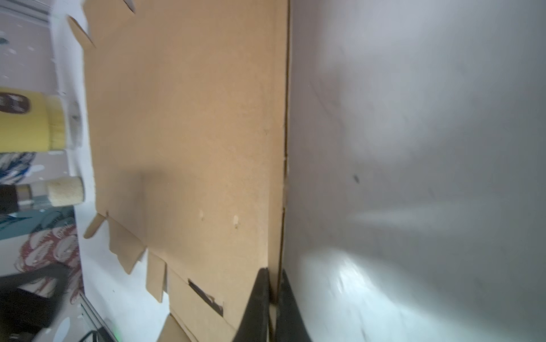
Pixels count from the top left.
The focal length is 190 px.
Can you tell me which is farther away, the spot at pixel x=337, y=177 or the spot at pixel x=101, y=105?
spot at pixel x=101, y=105
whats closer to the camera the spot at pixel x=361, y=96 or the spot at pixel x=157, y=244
spot at pixel x=361, y=96
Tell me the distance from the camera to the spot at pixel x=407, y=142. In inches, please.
3.3
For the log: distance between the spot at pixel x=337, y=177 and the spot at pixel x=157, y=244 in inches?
8.7
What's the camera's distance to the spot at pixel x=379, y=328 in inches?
3.9
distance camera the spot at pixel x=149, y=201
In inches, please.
8.4
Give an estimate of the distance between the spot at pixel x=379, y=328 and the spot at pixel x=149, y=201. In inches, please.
9.0
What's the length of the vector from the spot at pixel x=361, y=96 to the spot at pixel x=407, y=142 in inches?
1.1
